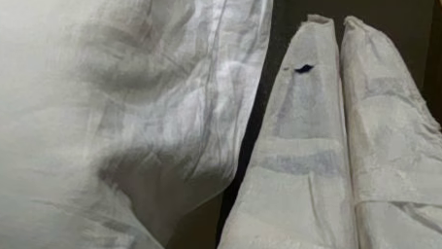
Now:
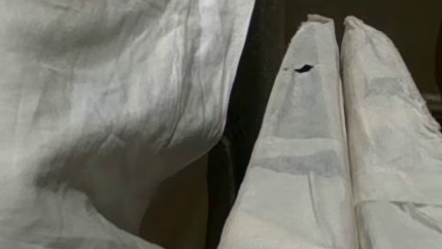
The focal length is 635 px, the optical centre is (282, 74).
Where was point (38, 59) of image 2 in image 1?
[101, 89]
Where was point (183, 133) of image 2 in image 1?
[203, 167]
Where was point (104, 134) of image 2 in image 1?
[146, 150]
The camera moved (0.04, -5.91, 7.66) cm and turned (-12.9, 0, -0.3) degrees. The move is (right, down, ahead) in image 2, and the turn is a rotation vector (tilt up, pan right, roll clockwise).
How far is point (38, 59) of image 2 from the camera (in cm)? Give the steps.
Same point in image 1: (101, 89)
Lens distortion: small
Without the rotation = (101, 89) rotated by (12.9, 0, 0.3) degrees = (98, -57)
Parallax in y = -57 - 59 = -116 px
Pixels from centre = -57 - 74 = -131 px
Depth = (focal length × move down - pixels from centre × move ahead) / parallax = (635 × (-5.91) - (-131) × 7.66) / (-116) = (-3752.85 - (-1003.46)) / (-116) = -2749.39 / (-116) = 23.7 cm
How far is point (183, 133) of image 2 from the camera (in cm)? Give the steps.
Same point in image 1: (203, 167)
Lens distortion: small
Without the rotation = (203, 167) rotated by (12.9, 0, 0.3) degrees = (203, 23)
Parallax in y = 23 - 133 = -110 px
Pixels from centre = 23 - 74 = -51 px
Depth = (focal length × move down - pixels from centre × move ahead) / parallax = (635 × (-5.91) - (-51) × 7.66) / (-110) = (-3752.85 - (-390.66)) / (-110) = -3362.19 / (-110) = 30.6 cm
